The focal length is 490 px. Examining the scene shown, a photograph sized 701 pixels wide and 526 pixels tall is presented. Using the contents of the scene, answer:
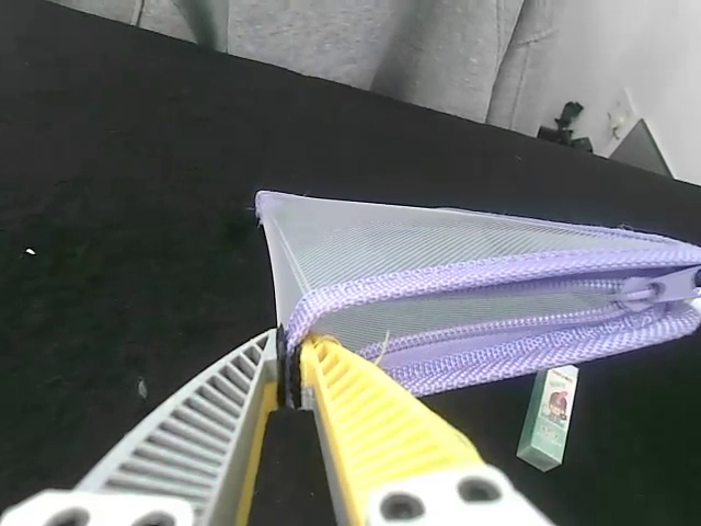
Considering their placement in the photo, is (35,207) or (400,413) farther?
(35,207)

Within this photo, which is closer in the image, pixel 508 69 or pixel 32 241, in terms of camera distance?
pixel 32 241

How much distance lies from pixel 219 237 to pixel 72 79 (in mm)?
186

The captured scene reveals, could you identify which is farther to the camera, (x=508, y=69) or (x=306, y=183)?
(x=508, y=69)

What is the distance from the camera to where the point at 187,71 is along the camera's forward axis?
1.301 ft

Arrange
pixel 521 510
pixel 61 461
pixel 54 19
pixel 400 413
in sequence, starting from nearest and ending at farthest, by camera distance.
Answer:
pixel 521 510, pixel 400 413, pixel 61 461, pixel 54 19

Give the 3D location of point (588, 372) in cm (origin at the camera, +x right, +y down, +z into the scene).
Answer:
(14.7, 6.8, 30.8)

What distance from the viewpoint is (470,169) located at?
0.380 m

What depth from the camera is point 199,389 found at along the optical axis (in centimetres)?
10.8

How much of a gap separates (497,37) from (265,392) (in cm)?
44.4

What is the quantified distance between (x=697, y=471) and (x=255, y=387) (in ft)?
0.903

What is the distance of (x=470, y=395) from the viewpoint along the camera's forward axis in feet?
0.932

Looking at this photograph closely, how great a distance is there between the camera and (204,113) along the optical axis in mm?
367

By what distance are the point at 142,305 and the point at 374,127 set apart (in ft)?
0.734

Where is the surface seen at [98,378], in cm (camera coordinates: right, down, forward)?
(-11.8, 5.4, 23.1)

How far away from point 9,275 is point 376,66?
14.44 inches

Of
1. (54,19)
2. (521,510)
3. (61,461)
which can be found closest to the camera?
(521,510)

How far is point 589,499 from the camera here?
0.251m

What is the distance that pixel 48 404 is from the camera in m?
0.220

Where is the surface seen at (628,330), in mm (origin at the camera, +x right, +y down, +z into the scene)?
(99, 24, 178)

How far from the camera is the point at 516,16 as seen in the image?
0.449 m

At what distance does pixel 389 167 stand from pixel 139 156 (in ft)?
0.564

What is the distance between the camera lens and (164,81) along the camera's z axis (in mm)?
383
